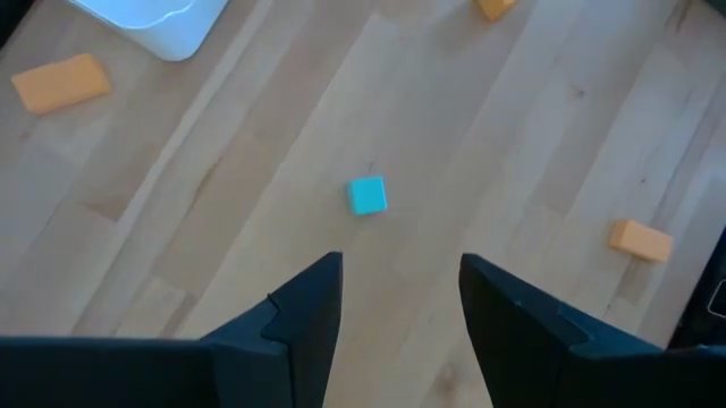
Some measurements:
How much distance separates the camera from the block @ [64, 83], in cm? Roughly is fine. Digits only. 30
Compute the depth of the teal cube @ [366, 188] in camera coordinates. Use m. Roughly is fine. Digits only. 0.33
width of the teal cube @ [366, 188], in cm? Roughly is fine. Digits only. 3
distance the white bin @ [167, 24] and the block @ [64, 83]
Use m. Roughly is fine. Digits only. 0.12
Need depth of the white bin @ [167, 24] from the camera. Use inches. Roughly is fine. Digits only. 10
